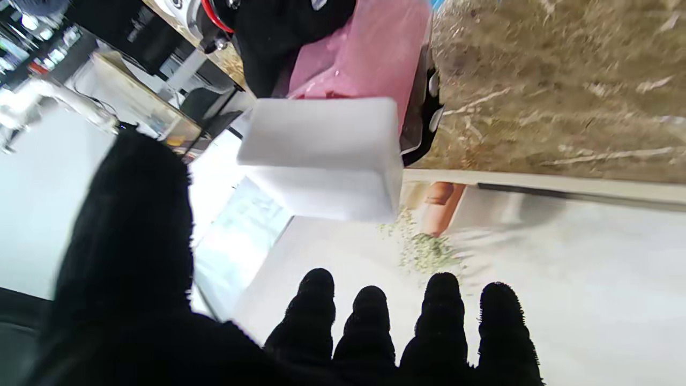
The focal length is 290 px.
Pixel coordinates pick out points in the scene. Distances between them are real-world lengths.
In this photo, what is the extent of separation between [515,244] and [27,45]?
3416 mm

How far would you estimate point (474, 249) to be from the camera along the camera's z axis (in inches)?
25.79

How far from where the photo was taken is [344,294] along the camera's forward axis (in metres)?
0.797

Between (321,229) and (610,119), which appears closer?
(610,119)

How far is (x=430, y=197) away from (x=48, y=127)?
352.9 cm

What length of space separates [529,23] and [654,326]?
1.548 ft

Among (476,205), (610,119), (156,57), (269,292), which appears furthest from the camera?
(156,57)

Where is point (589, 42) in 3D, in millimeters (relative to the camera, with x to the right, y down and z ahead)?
(258, -166, 307)

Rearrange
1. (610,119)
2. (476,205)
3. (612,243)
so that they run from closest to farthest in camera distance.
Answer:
(610,119) → (612,243) → (476,205)

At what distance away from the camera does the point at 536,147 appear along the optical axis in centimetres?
48.6

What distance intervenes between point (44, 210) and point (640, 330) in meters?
4.201

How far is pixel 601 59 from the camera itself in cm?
31.6

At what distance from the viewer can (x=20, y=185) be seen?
268.6 cm

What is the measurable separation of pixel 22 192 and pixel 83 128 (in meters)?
0.831

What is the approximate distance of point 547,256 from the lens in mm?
562

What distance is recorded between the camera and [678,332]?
40.3 cm

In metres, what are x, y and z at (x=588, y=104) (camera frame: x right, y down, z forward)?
(0.310, -0.119, 0.372)

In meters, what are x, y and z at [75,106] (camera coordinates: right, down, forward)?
(-2.181, -0.731, 2.315)

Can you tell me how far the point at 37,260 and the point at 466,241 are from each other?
4.234m

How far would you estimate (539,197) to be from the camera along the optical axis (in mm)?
626

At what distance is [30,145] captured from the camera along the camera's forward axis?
2.615 m

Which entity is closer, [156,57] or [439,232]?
[439,232]

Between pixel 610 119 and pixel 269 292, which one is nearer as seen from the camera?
pixel 610 119
